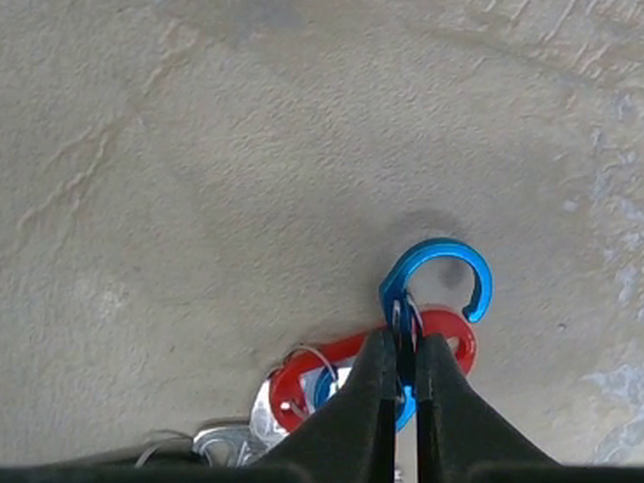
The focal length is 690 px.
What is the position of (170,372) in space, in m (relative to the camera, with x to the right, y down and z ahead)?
(-0.032, 0.028, 0.148)

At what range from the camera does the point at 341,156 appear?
138 millimetres

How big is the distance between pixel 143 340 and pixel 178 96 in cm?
5.0

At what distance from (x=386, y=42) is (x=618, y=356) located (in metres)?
0.101

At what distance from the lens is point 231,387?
152 mm

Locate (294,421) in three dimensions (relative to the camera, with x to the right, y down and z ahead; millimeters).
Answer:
(-6, 41, 155)

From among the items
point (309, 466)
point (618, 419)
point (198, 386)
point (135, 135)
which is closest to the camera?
point (309, 466)

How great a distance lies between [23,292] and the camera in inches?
5.39

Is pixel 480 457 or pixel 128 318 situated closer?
pixel 480 457

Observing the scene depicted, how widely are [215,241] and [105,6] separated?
0.046 meters

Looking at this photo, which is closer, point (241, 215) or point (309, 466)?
point (309, 466)

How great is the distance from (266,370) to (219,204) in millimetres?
39

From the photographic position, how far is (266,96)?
0.433 ft

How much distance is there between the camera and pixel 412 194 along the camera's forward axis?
0.472ft

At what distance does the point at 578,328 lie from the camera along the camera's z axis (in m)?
0.164

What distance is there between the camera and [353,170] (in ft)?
0.459

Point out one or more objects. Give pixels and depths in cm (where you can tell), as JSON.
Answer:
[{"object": "red tag", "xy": [341, 365]}, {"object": "blue clip", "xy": [438, 276], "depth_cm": 15.2}]

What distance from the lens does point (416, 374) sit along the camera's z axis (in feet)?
0.381
